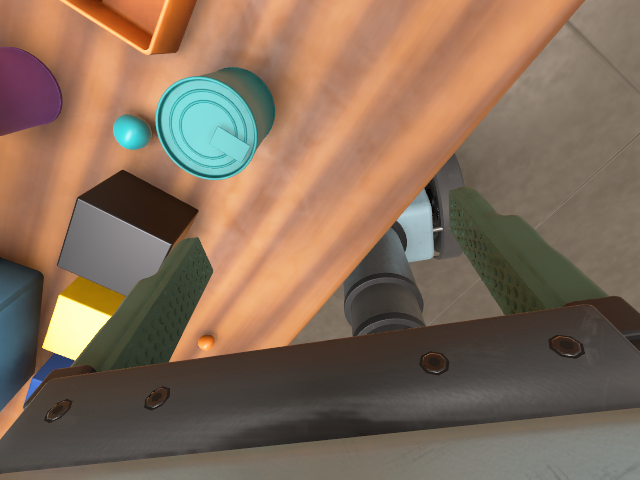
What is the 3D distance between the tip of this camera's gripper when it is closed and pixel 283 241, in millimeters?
216

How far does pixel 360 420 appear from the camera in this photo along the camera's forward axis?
2.01 inches

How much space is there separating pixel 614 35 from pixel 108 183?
1.360m

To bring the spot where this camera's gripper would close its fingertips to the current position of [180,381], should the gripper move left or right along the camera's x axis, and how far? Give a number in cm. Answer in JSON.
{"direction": "left", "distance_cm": 2.8}

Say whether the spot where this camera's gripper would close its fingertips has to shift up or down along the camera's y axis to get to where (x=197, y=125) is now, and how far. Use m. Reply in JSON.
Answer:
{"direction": "up", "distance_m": 0.072}

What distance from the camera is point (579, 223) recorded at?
129.0 cm

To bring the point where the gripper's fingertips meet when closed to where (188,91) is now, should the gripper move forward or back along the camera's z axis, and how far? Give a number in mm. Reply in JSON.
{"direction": "forward", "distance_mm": 58}

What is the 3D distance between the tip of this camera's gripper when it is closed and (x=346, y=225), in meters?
0.203

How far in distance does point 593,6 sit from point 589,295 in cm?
130.5

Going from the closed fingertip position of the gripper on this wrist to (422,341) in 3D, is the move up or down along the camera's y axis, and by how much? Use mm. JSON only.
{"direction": "down", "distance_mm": 21}

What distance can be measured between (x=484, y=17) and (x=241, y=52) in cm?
19.2

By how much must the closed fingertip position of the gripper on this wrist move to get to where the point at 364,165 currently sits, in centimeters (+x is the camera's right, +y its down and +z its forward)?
(4.1, -6.8, 16.8)

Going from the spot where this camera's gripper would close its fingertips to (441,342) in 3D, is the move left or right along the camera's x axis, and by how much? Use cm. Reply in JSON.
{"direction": "right", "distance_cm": 2.0}

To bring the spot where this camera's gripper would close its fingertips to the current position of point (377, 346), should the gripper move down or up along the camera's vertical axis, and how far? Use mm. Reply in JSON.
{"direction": "down", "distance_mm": 23}

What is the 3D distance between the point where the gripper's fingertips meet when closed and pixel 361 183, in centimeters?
18.9

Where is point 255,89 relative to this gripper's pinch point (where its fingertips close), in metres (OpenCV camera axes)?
(-0.049, -0.109, 0.099)

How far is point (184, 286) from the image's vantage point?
135 millimetres

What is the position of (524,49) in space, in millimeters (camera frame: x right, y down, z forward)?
(164, -152, 271)

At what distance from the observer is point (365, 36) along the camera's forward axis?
26.8cm

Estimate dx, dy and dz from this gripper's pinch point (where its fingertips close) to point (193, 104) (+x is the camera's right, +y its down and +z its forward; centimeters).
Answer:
(-8.1, -8.3, 6.2)
